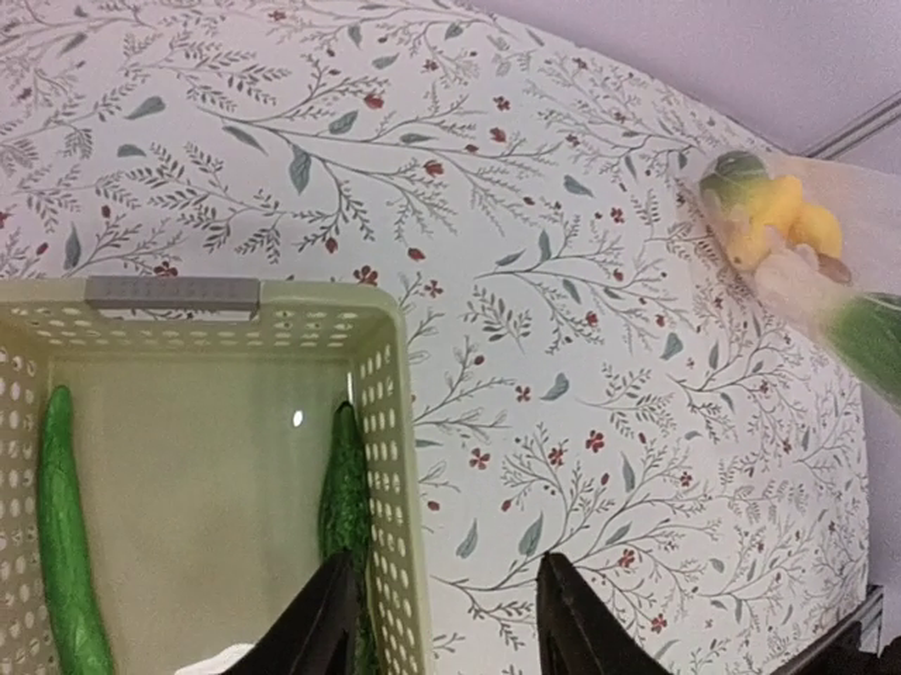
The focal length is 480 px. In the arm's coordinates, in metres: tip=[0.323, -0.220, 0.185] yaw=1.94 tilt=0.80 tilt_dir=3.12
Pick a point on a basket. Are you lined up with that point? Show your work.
Basket: pixel (204, 407)
Where the gripper would land if it went straight down: (336, 508)
Gap right in the image ~ -0.076 m
Gap up in the image ~ 0.051 m
Image right, in the arm's axes = (cos(yaw), sin(yaw)) = (cos(1.94), sin(1.94)) = (-0.361, 0.933)
Image up, in the arm's axes = (-sin(yaw), cos(yaw)) = (-0.933, -0.361)
Move = gap right * image right + gap up * image up = -0.076 * (-0.361, 0.933) + 0.051 * (-0.933, -0.361) = (-0.020, -0.089) m
Goal = tip + move = (0.323, -0.220) + (-0.020, -0.089) = (0.303, -0.309) m
Distance to move = sqrt((-0.020)**2 + (-0.089)**2) = 0.091 m
Lined up (within 0.02 m)? 0.091 >= 0.02, so no
